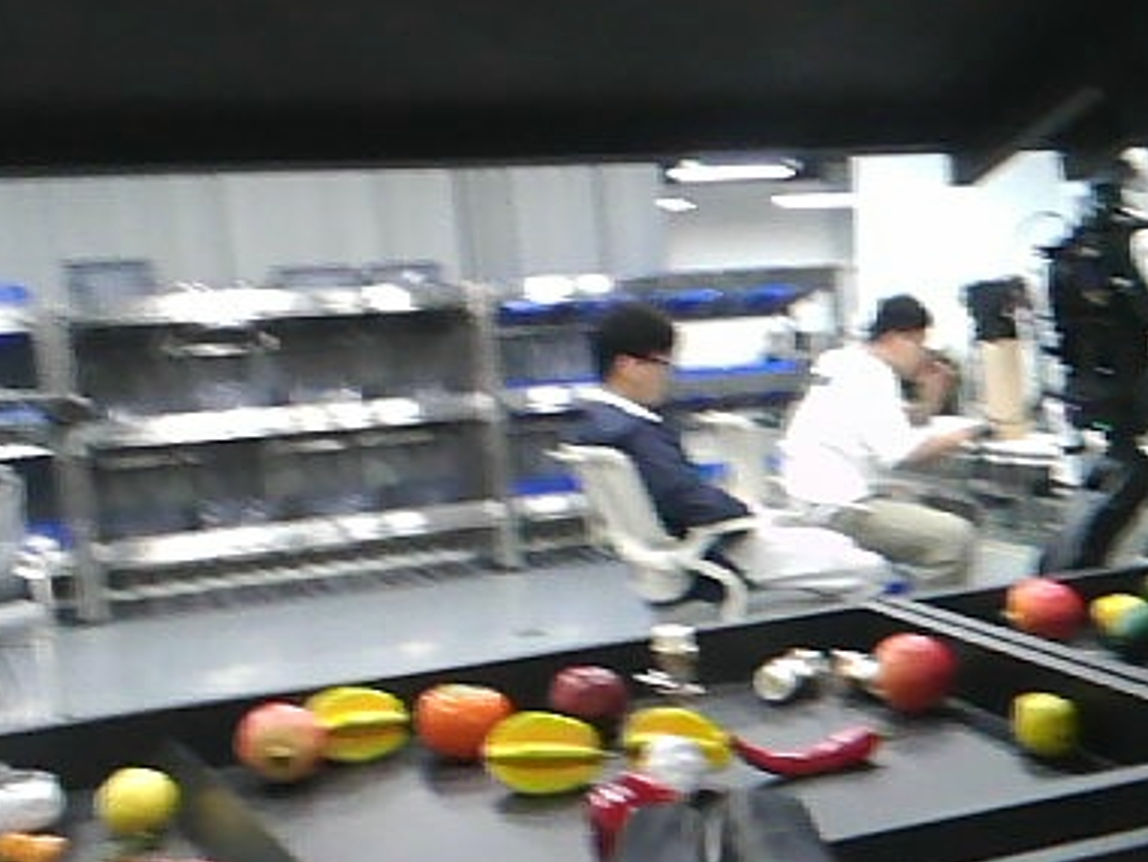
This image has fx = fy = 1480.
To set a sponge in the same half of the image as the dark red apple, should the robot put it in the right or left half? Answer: right
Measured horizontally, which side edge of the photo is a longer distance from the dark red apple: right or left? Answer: left
